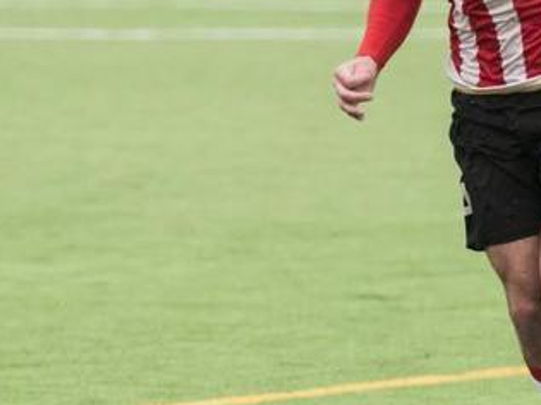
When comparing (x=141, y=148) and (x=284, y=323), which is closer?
(x=284, y=323)

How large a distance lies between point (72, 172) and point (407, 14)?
42.9 ft

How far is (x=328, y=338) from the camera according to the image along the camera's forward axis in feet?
60.9

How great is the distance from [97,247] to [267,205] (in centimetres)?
239

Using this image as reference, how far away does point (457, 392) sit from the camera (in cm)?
1668

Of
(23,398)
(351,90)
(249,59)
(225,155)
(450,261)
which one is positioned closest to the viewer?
(351,90)

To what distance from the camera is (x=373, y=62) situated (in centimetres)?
1351

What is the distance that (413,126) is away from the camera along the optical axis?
30.2m

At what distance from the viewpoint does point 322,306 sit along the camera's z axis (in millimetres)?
19809

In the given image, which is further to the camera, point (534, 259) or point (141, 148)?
point (141, 148)

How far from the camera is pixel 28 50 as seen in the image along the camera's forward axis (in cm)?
3846

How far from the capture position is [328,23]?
139ft

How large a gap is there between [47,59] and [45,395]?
20628mm

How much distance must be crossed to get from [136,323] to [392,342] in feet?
3.96

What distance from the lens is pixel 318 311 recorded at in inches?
772

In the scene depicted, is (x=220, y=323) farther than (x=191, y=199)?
No

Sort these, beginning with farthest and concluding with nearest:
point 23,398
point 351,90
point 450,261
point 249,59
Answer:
1. point 249,59
2. point 450,261
3. point 23,398
4. point 351,90

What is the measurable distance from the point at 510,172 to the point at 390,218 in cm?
1043

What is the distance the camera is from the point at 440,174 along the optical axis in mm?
26584

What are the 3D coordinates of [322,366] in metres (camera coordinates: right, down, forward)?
(0.17, 0.53, 17.61)

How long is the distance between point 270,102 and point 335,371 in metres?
15.3

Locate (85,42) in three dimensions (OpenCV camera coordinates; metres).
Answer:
(-1.34, -1.16, 39.44)

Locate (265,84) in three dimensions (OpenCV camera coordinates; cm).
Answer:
(-3, -74, 3434)
